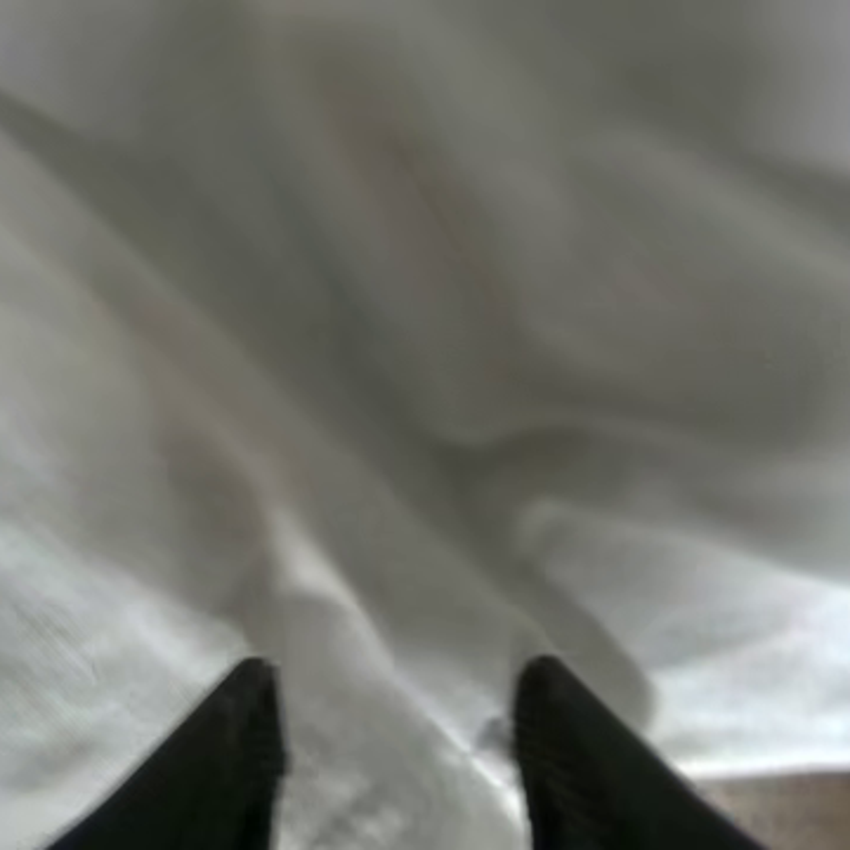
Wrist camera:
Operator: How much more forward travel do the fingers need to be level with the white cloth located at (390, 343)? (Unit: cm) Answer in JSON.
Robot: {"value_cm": 2.4}
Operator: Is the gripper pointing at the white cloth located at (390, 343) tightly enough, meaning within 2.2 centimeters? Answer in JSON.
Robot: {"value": false}
